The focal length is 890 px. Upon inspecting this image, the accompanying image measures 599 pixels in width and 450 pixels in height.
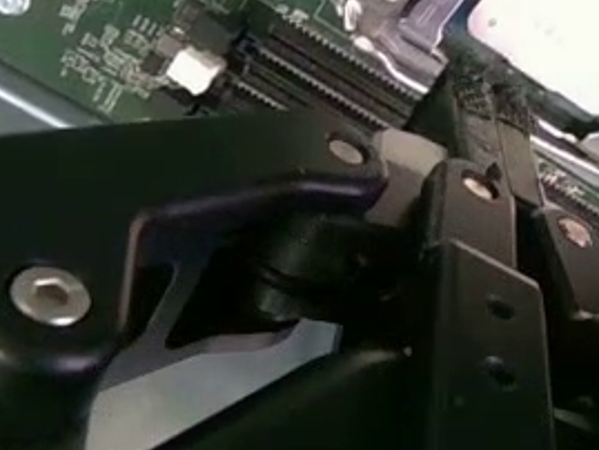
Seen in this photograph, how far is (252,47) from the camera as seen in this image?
187 mm

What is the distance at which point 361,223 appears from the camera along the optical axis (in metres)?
0.11

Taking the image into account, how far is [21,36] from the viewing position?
201 millimetres

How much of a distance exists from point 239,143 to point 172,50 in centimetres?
9.9

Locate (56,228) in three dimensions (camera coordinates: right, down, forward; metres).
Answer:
(-0.021, 0.000, 0.081)

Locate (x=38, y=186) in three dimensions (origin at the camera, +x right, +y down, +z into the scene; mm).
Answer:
(-24, -4, 84)

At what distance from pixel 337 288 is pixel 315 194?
15 millimetres

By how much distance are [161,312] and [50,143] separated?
0.02 metres

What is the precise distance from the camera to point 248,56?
7.38 inches

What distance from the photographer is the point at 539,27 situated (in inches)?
6.76

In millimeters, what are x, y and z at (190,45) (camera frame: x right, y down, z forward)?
(-21, -36, 179)

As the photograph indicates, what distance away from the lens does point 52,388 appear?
7.1 centimetres

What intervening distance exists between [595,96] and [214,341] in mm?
110

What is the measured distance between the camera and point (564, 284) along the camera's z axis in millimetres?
108

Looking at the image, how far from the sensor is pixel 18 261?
7.6cm

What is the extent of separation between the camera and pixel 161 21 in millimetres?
193
